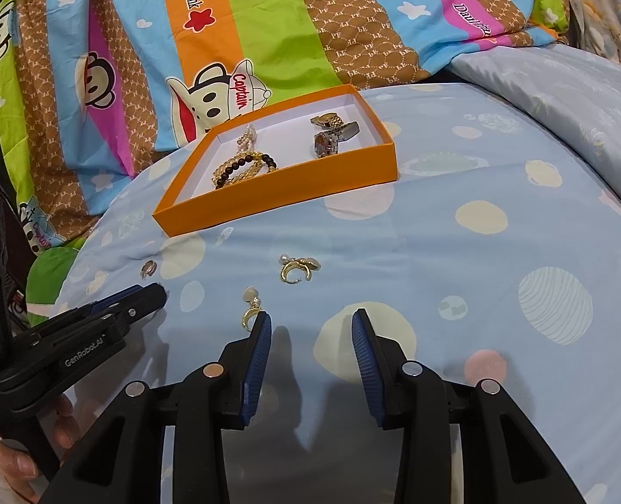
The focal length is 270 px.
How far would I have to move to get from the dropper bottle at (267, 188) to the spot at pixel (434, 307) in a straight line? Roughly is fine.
not in frame
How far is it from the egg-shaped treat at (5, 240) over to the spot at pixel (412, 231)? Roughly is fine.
can't see any egg-shaped treat
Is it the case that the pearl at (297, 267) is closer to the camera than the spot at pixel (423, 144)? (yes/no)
yes
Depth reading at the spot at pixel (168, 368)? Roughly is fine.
roughly 6 inches
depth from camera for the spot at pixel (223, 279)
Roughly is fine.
roughly 7 inches
